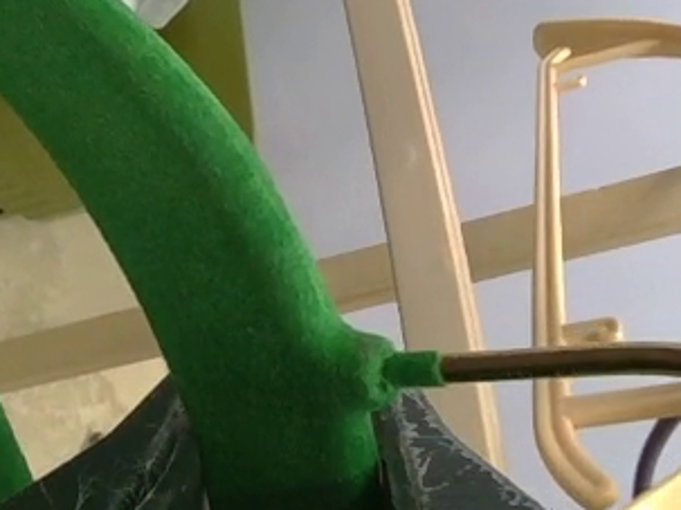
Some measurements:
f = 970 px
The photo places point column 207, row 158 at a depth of 100 mm.
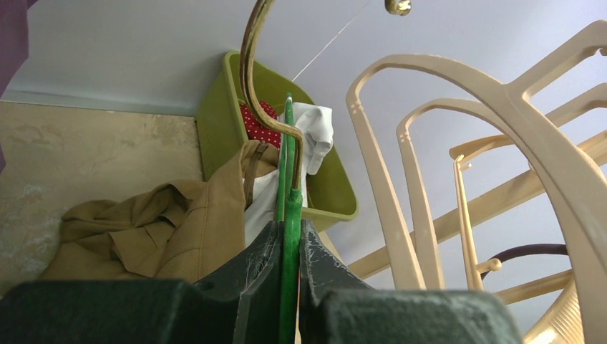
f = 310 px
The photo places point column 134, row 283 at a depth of 33 mm.
